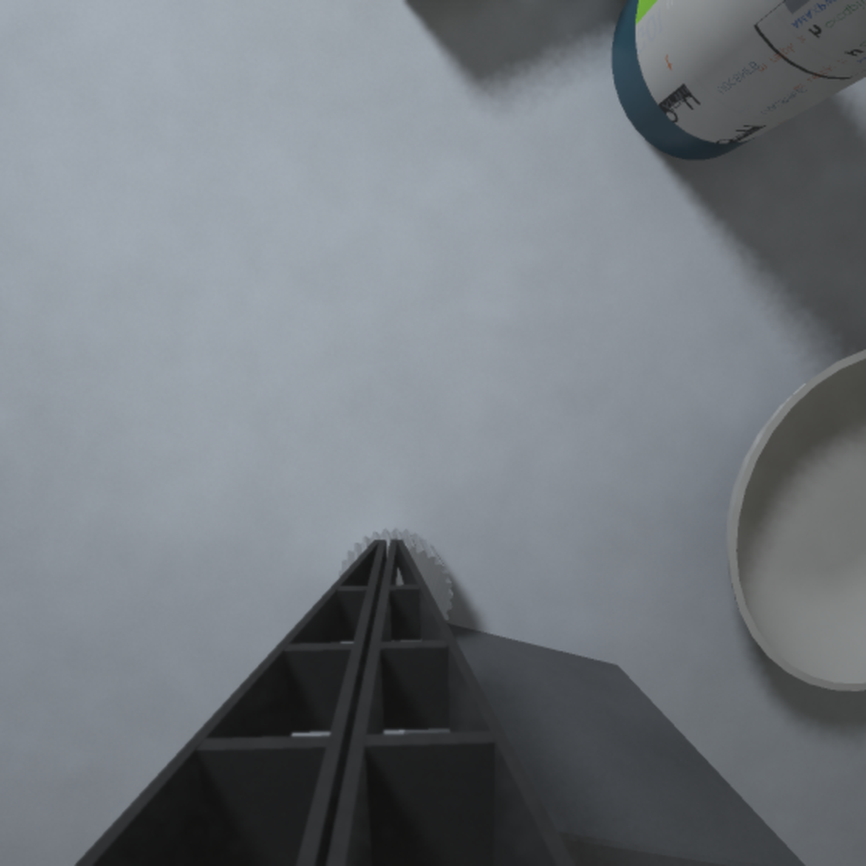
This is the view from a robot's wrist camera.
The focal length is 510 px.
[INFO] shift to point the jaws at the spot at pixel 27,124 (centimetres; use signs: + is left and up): 10.8, 10.7
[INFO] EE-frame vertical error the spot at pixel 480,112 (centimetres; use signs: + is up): 11.8
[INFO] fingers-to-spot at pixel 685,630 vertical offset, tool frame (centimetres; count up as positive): -7.6
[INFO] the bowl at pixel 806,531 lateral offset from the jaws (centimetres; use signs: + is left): -16.7
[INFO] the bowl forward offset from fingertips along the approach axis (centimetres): 8.4
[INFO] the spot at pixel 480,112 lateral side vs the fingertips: right
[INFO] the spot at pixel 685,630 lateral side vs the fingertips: right
